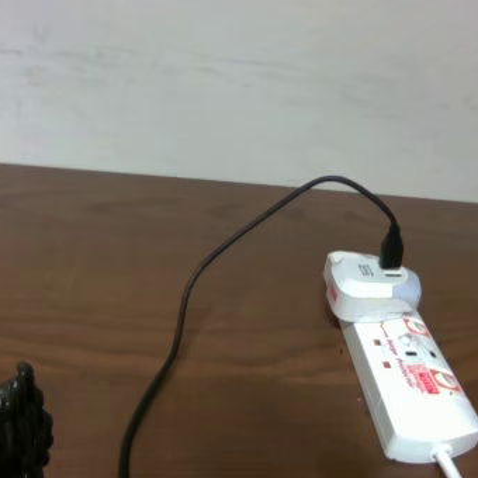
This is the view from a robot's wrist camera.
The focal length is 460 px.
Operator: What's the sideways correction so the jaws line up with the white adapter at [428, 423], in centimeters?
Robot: 9.9 centimeters to the right
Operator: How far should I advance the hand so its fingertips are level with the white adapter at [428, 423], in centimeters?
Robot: 13.5 centimeters
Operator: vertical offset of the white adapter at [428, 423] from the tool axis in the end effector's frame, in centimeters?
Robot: 14.0 centimeters down
